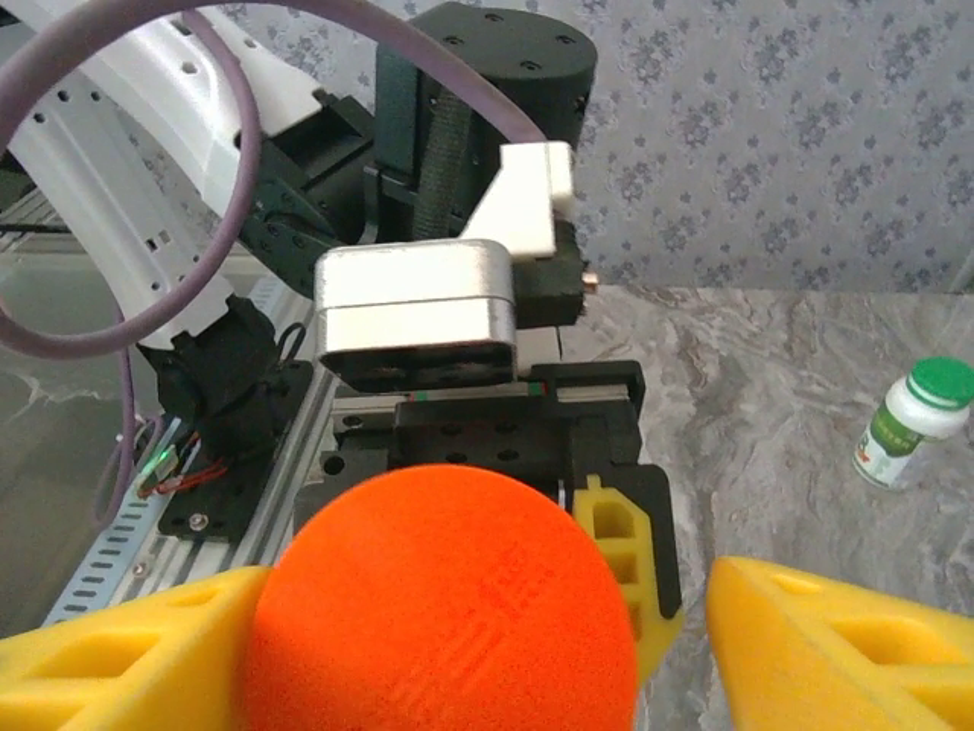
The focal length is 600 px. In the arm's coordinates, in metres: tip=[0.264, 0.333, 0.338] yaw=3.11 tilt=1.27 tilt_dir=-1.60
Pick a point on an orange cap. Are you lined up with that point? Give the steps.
Orange cap: pixel (442, 600)
Going straight down, the gripper lands at: (495, 591)
Gap right in the image ≈ -0.007 m
Gap up in the image ≈ -0.009 m
Image right, in the arm's axes = (cos(yaw), sin(yaw)) = (cos(3.11), sin(3.11)) = (-1.000, 0.032)
Image up, in the arm's axes = (-sin(yaw), cos(yaw)) = (-0.032, -1.000)
Move = gap right × image right + gap up × image up = -0.007 × (-1.000, 0.032) + (-0.009) × (-0.032, -1.000) = (0.007, 0.009) m
Target = tip + move = (0.264, 0.333) + (0.007, 0.009) = (0.271, 0.342) m
Distance to move = √(0.007² + 0.009²) = 0.011 m
Lined up (within 0.02 m)? 0.011 < 0.02, so yes
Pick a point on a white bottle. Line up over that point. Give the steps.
White bottle: pixel (924, 407)
Going straight down, the gripper lands at: (495, 591)
Gap right in the image ≈ 0.306 m
Gap up in the image ≈ 0.238 m
Image right, in the arm's axes = (cos(yaw), sin(yaw)) = (cos(3.11), sin(3.11)) = (-1.000, 0.032)
Image up, in the arm's axes = (-sin(yaw), cos(yaw)) = (-0.032, -1.000)
Move = gap right × image right + gap up × image up = 0.306 × (-1.000, 0.032) + 0.238 × (-0.032, -1.000) = (-0.314, -0.228) m
Target = tip + move = (0.264, 0.333) + (-0.314, -0.228) = (-0.050, 0.105) m
Distance to move = √((-0.314)² + (-0.228)²) = 0.388 m
Lined up before moving (within 0.02 m)? 0.388 ≥ 0.02, so no
